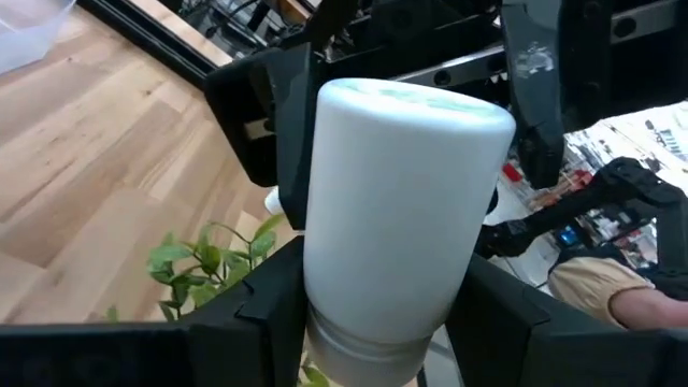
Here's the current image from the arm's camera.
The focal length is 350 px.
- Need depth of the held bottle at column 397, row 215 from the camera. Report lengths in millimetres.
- Around 69mm.
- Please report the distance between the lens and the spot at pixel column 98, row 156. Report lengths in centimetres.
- That's 37.8cm.
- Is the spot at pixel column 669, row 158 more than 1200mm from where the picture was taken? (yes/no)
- yes
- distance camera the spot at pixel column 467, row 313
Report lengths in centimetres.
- I'd estimate 8.4cm.
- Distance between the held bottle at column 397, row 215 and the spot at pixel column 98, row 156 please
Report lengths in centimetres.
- Estimated: 42.1cm.
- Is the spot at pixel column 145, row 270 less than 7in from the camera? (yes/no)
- no
